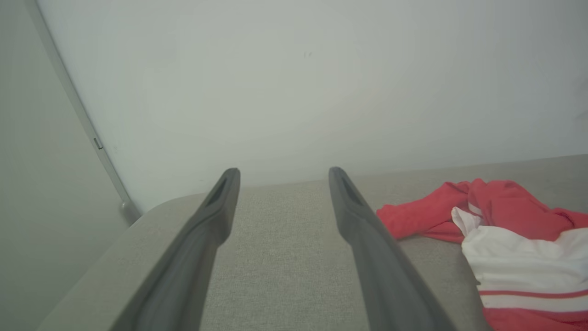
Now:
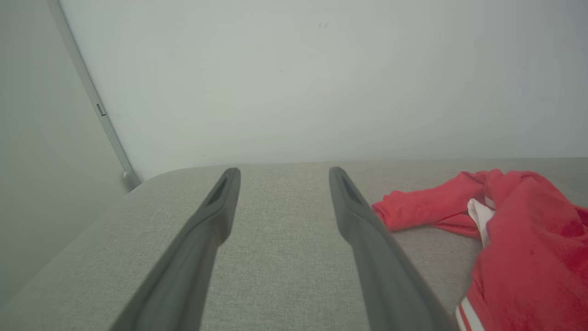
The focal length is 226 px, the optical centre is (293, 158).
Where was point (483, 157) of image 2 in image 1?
[467, 163]
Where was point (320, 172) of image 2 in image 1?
[316, 190]
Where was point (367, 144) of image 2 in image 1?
[358, 158]
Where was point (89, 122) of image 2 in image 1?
[87, 157]
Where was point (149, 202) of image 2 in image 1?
[155, 233]
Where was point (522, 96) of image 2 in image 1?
[496, 104]
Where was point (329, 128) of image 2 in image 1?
[320, 147]
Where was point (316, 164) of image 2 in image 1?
[312, 183]
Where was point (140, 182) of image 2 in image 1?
[141, 214]
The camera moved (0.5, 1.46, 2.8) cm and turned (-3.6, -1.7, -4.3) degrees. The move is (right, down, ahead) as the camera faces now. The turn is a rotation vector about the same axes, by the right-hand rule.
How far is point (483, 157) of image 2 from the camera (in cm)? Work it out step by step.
Match in image 1: (467, 163)
Lens distortion: small
Without the rotation = (467, 163) rotated by (3.6, 1.7, 4.3) degrees = (477, 162)
Parallax in x = 477 − 483 = -6 px, too small to triangulate
Depth ≈ 61.4 cm
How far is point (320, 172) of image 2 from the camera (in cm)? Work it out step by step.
Match in image 1: (316, 190)
Lens distortion: small
Without the rotation = (316, 190) rotated by (3.6, 1.7, 4.3) degrees = (321, 178)
Parallax in y = 178 − 172 = 6 px, too small to triangulate
Depth ≈ 41.7 cm
